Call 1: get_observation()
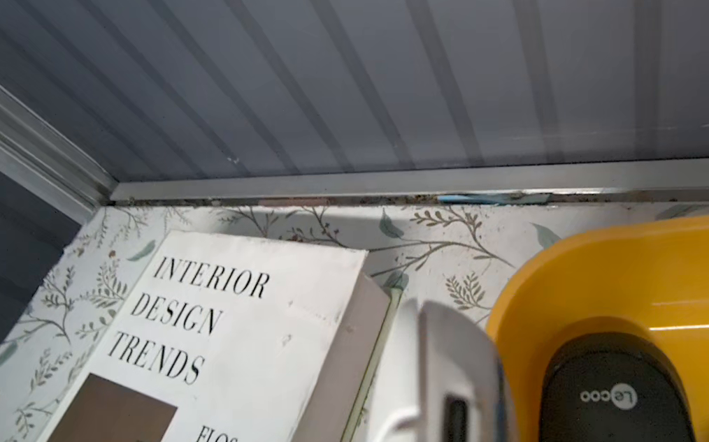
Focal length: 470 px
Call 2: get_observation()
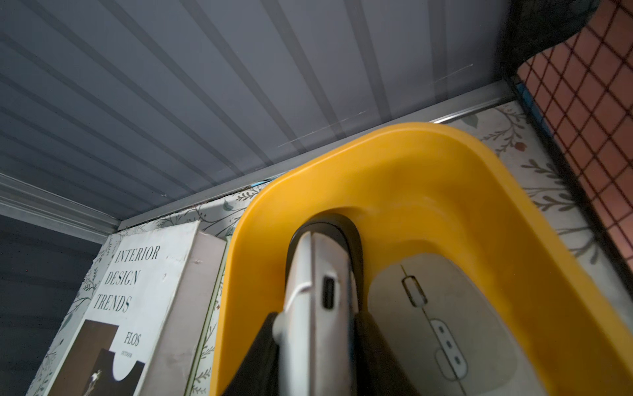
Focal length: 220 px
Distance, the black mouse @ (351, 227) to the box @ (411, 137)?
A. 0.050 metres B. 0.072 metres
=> B
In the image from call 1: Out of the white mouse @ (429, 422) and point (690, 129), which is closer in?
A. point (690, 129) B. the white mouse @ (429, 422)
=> B
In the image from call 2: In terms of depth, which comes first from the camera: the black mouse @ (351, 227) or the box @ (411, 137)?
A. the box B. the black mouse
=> A
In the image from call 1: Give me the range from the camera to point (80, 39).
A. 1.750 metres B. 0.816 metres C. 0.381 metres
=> C
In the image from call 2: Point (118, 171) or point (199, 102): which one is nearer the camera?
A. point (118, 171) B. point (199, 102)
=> B
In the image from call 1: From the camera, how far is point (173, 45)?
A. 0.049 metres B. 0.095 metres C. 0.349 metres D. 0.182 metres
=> C
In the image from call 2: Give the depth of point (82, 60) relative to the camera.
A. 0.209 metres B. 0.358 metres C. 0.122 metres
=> A
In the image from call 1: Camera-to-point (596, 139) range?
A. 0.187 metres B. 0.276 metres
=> B
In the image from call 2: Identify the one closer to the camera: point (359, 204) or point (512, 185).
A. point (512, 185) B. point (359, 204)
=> A
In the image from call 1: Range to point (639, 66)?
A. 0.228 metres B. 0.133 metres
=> A
